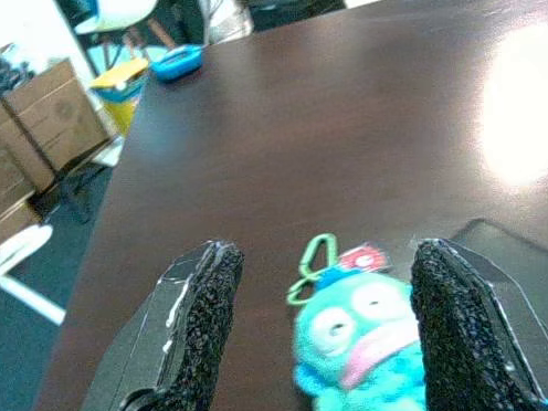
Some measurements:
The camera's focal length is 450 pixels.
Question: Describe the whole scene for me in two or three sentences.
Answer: Two dark, textured gripper fingers reach over a dark brown table, with a fuzzy turquoise character toy between them. Bright light reflects off the right side of the tabletop. Beyond the table there are cardboard boxes on the left, and a blue dish sits near the far left edge of the table.

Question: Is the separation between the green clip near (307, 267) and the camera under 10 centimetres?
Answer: No

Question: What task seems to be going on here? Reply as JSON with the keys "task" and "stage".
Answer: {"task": "picking up a plush toy from a table", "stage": "the open gripper is lined up around the toy"}

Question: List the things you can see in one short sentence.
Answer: I can see a gripper's two fingers, a turquoise plush toy with a green clip and a red tag, a dark brown table, a blue dish, cardboard boxes and part of a chair.

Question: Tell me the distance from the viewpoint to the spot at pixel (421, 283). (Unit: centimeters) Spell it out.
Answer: Ten centimetres

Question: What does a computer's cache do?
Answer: Keeps frequently used data ready for quick access.

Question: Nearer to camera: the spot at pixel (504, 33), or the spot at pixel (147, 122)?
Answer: The spot at pixel (504, 33)

